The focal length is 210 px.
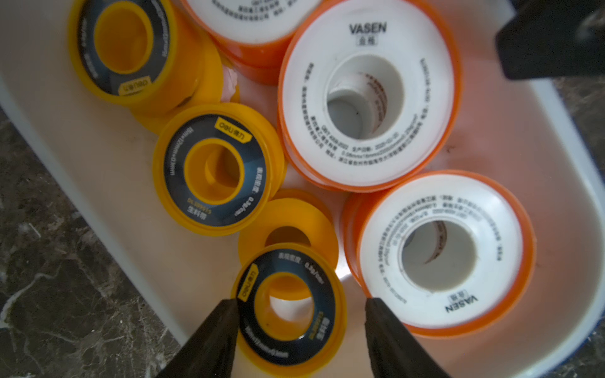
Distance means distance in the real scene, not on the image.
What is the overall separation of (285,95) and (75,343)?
24.2 centimetres

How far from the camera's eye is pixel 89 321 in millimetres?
164

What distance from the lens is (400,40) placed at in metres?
0.08

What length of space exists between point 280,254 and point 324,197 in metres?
0.05

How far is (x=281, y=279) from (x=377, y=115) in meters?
0.10

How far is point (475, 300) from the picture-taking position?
0.09 m

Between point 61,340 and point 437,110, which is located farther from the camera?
point 61,340

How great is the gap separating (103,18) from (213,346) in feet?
0.45

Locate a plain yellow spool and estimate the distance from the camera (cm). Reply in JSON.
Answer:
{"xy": [294, 213], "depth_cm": 11.7}

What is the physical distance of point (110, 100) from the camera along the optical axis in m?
0.10

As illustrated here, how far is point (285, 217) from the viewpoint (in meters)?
0.12

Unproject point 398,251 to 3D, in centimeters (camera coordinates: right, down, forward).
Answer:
(4.4, 2.6, 9.5)

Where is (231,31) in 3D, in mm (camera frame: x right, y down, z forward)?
(-28, -61, 87)

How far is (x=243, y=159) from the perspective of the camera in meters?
0.10

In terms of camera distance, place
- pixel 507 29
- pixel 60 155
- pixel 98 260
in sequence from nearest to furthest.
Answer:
pixel 507 29 < pixel 60 155 < pixel 98 260

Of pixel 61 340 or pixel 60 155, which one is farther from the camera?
pixel 61 340

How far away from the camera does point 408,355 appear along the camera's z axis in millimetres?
63

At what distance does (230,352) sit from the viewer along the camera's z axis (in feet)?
0.29

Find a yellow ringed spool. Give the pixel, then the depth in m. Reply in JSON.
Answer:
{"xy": [288, 346], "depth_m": 0.098}
